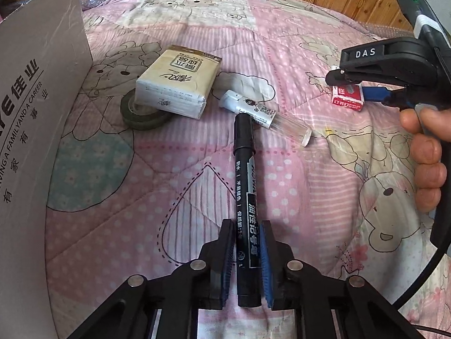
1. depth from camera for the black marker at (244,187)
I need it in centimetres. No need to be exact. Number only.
13
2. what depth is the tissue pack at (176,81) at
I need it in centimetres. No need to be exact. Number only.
13
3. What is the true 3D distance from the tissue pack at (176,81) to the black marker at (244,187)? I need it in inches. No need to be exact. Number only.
4
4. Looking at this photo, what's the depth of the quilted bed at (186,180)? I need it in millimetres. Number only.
134
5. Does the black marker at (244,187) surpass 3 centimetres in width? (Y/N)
N
